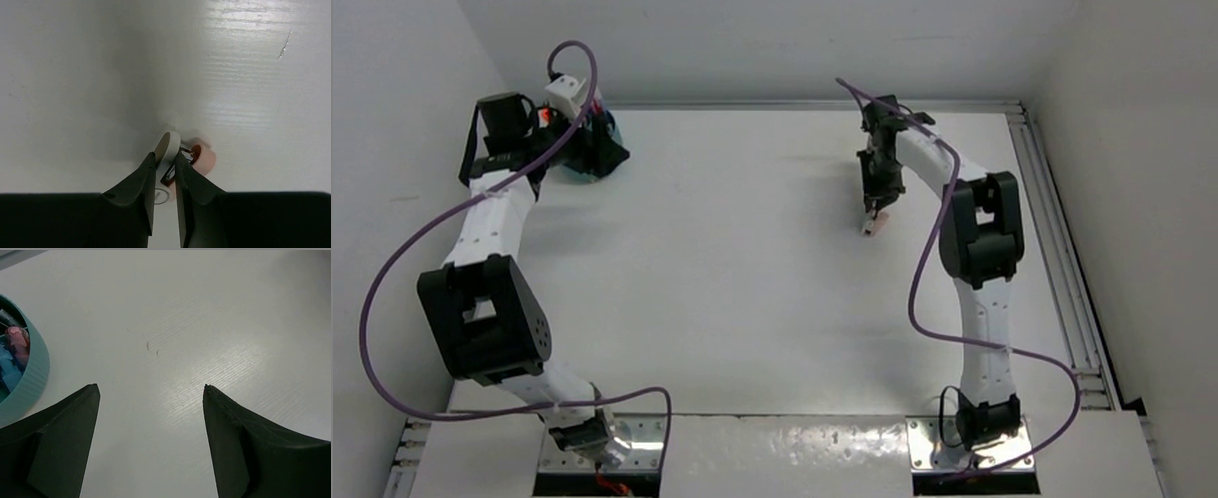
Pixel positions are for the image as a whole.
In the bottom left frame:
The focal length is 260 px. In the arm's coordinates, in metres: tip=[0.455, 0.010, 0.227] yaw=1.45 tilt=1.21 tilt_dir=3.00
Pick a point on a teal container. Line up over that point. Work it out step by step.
Teal container: pixel (39, 368)
Where the gripper would land: (145, 425)
Gap right in the image ~ -0.119 m
Gap up in the image ~ 0.055 m
Image right, in the arm's axes = (cos(yaw), sin(yaw)) = (cos(1.45), sin(1.45)) = (0.121, 0.993)
Image up, in the arm's axes = (-sin(yaw), cos(yaw)) = (-0.993, 0.121)
Move = gap right * image right + gap up * image up = -0.119 * (0.121, 0.993) + 0.055 * (-0.993, 0.121) = (-0.069, -0.112) m
New position = tip + move = (0.455, 0.010) + (-0.069, -0.112) = (0.386, -0.102) m
Length of the move = sqrt((-0.069)**2 + (-0.112)**2) = 0.132 m
Lined up before the move (within 0.02 m)? 0.132 >= 0.02, so no
